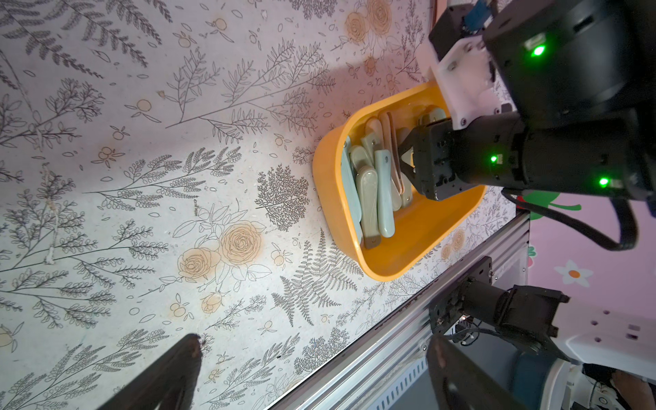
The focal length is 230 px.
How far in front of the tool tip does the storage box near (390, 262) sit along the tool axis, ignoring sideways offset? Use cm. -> roughly 14.7 cm
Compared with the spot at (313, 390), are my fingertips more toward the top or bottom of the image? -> top
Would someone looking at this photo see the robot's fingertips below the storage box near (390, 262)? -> yes
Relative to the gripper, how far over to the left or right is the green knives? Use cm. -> 7.6 cm to the right
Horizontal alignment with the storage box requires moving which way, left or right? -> right
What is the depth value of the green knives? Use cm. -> roughly 26.4 cm
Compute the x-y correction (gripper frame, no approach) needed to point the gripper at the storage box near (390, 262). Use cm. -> 8.1 cm to the right and 7.7 cm down
